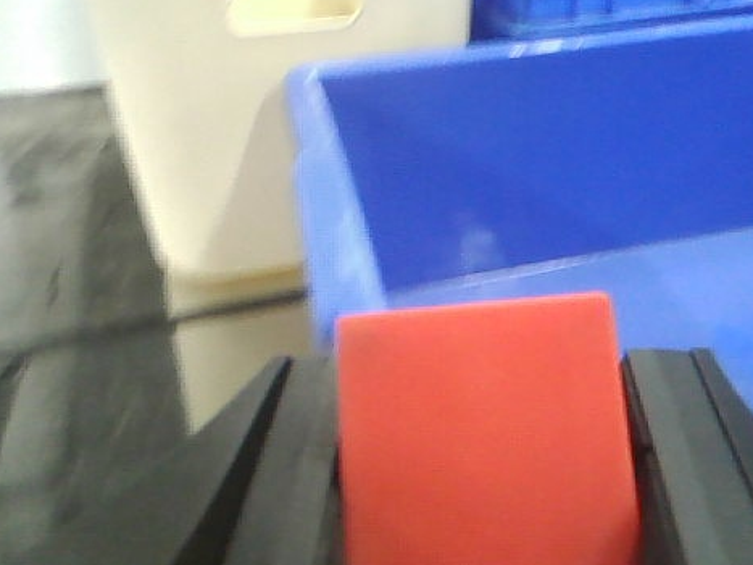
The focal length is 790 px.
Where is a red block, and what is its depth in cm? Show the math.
Location: (489, 498)
Edges: (341, 468), (627, 443)
Size in the image = √((627 − 341)² + (468 − 443)²) = 287 px
Real size ≈ 3.3 cm
Distance from the camera = focal length × real size / size in the image = 790 × 3.3 / 287 = 9.1 cm
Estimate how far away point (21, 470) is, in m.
0.435
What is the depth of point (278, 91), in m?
0.499
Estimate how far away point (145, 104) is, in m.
0.483
